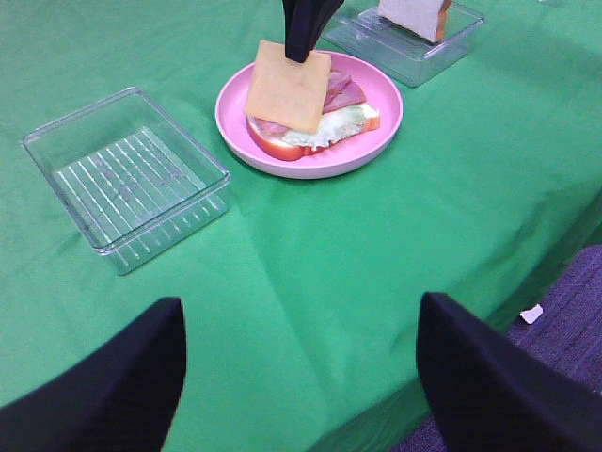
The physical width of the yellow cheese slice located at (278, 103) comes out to 8 cm.
